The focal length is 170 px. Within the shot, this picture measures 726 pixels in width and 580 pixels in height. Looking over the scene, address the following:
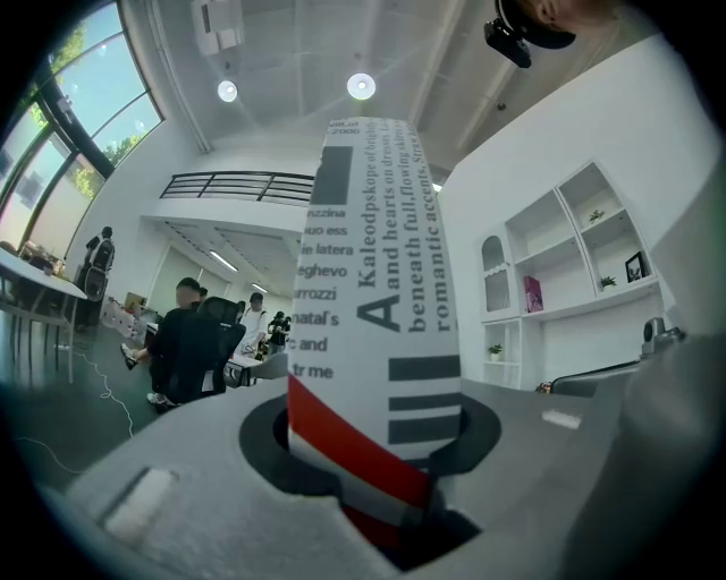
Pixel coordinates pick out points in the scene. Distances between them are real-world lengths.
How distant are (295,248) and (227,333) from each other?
85.63 inches

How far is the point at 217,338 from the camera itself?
94.7 centimetres

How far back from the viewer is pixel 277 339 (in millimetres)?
3656

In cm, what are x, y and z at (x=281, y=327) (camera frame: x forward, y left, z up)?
(378.0, 196.9, -98.5)

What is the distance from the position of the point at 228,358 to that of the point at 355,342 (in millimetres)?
1558

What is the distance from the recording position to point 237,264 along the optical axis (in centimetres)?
415.8

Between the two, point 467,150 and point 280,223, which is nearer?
point 280,223

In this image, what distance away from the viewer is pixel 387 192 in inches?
3.06

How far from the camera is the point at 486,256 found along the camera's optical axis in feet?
3.460

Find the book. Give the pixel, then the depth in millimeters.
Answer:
[373, 262], 68 millimeters

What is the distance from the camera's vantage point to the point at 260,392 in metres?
0.071

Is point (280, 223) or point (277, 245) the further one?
point (277, 245)

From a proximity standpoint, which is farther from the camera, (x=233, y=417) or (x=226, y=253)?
(x=226, y=253)

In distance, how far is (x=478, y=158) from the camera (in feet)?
5.256

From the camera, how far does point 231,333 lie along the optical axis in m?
1.057

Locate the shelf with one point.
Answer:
(567, 266)

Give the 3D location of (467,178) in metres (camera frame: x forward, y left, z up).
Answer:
(1.833, -1.357, 1.430)

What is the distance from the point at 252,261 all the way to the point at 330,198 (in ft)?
16.209

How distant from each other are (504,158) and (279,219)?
2899mm
